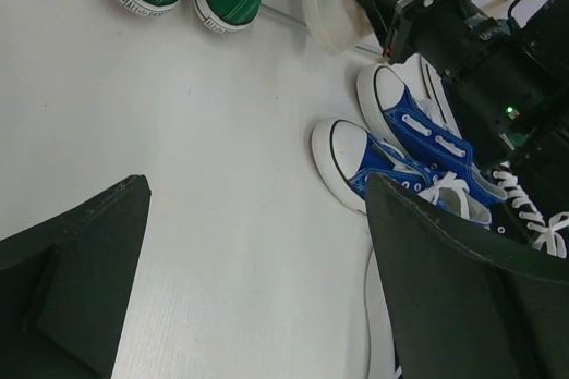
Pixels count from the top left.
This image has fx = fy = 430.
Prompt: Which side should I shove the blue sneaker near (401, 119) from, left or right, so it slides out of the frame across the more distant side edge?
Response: right

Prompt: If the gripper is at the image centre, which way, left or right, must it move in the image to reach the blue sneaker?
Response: right

